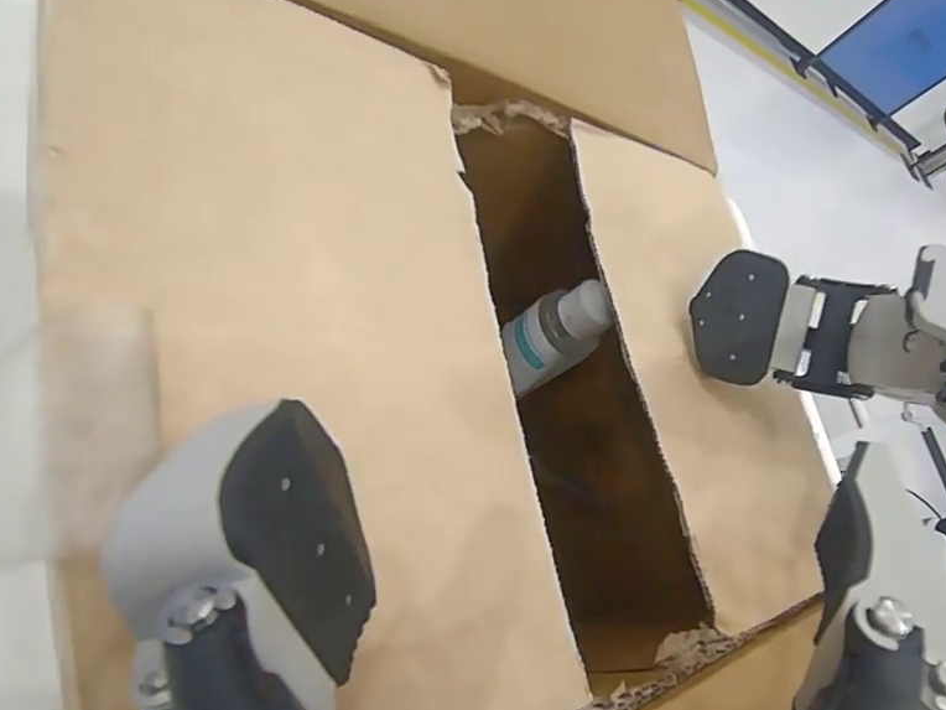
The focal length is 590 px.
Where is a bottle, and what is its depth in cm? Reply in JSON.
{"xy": [562, 327], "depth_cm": 29.1}
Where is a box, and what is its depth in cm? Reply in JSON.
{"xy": [359, 92], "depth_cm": 18.4}
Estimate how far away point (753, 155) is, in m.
2.58
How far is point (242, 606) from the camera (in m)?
0.08
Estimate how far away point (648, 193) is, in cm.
29.0
